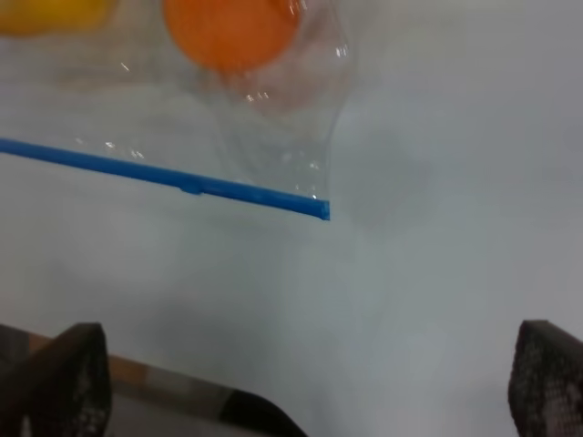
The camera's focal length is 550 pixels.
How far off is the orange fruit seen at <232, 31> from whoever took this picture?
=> ~13 in
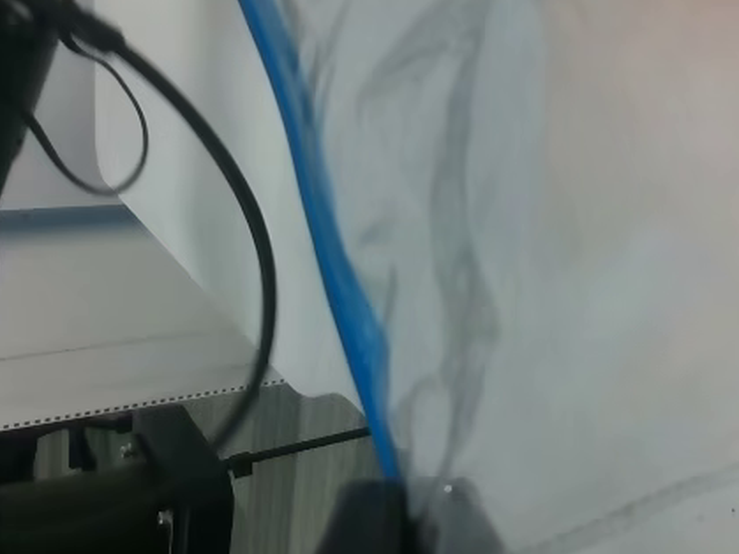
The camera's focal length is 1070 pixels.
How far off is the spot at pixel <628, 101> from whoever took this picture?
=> ~13 in
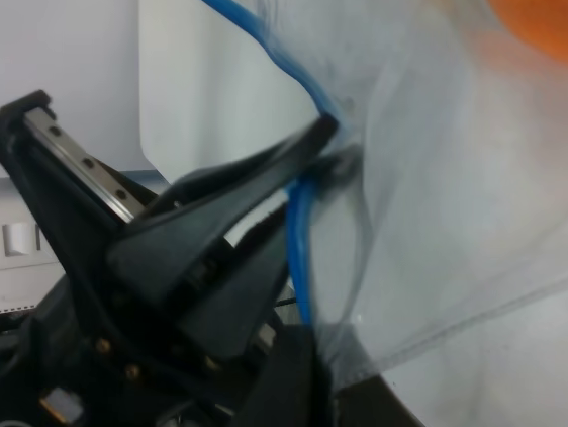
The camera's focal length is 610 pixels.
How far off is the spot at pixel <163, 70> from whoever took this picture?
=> ~28 in
